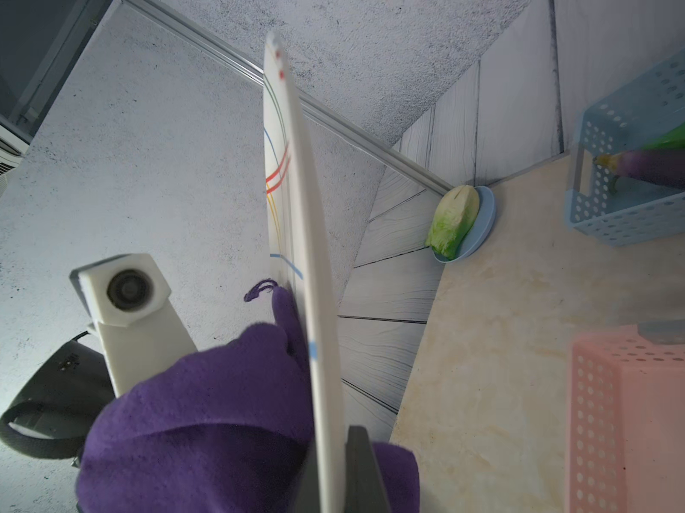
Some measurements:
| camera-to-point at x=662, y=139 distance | 368 millimeters |
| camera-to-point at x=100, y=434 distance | 99 millimeters |
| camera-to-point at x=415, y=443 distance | 531 millimeters |
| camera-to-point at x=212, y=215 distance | 700 millimeters |
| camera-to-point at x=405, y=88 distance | 817 millimeters |
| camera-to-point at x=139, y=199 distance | 639 millimeters |
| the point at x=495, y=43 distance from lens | 675 millimeters |
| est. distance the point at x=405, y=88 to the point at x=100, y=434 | 905 millimeters |
